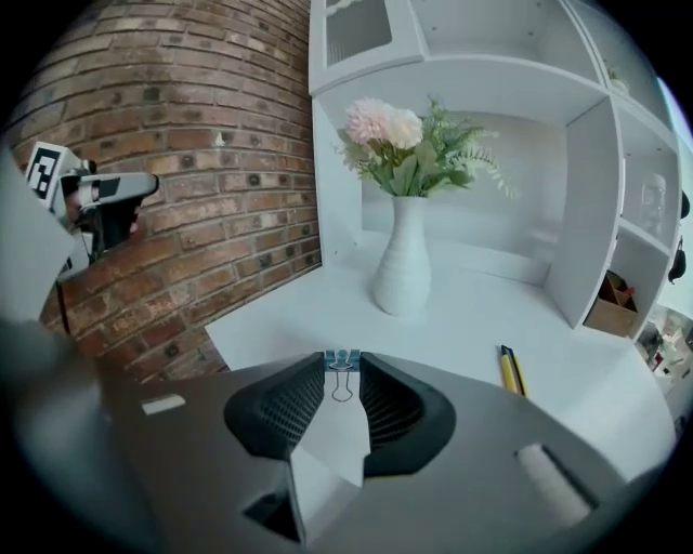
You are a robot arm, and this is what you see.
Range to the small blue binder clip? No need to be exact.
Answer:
Depth: 10 centimeters.
